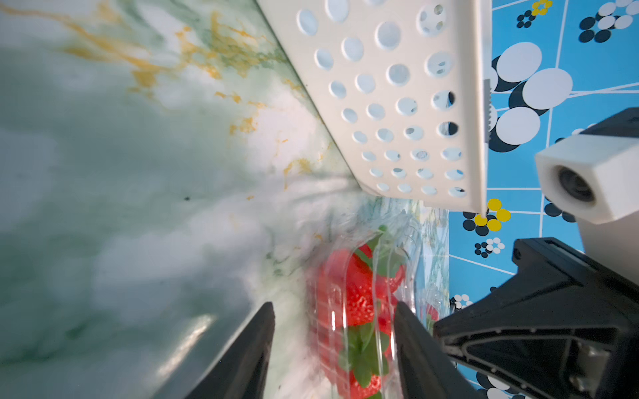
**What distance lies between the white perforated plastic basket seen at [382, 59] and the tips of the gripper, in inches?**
approximately 4.1 inches

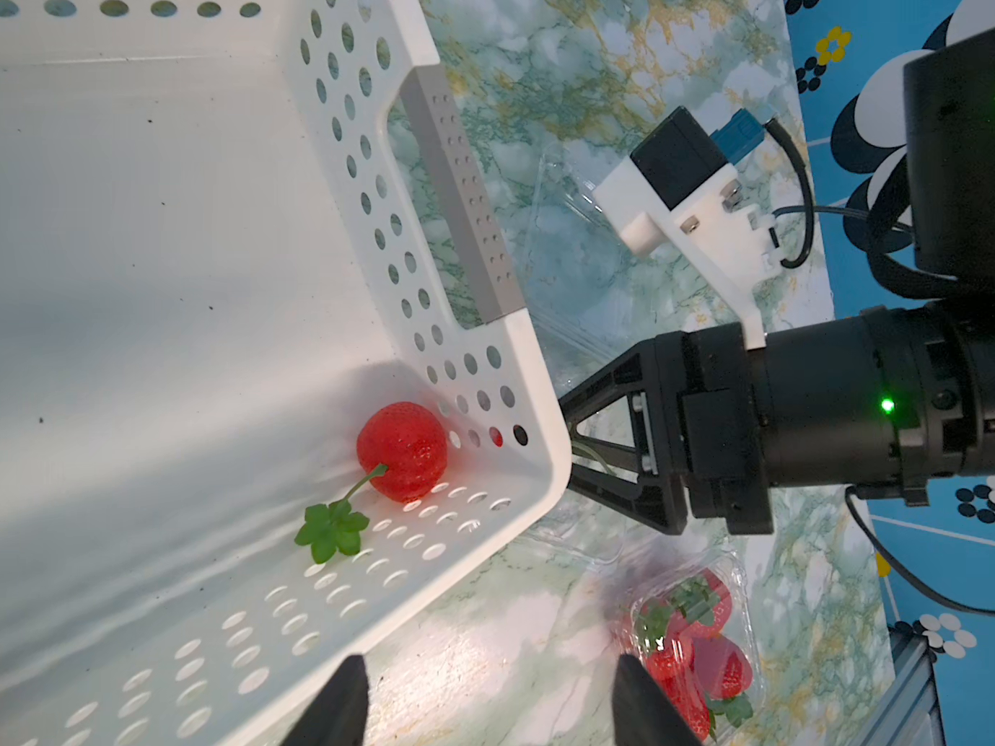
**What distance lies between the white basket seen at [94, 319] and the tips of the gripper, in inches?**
approximately 6.9 inches

